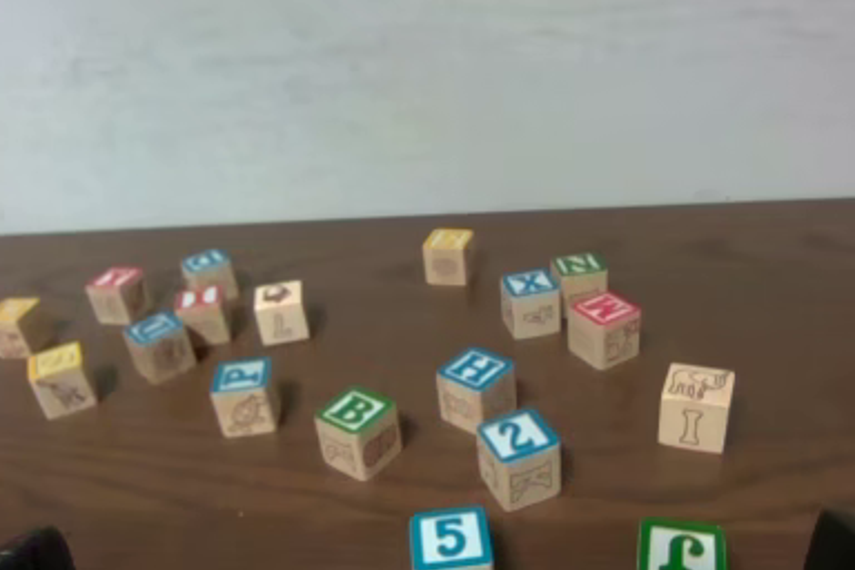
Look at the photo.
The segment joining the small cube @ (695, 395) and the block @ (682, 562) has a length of 9.9 cm.
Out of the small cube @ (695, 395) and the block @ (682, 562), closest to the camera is the block.
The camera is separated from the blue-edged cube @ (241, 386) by 37.9 cm.
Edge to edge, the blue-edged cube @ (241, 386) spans 3.4 cm.
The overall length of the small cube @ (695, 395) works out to 3.9 cm.
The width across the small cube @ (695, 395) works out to 2.8 cm.
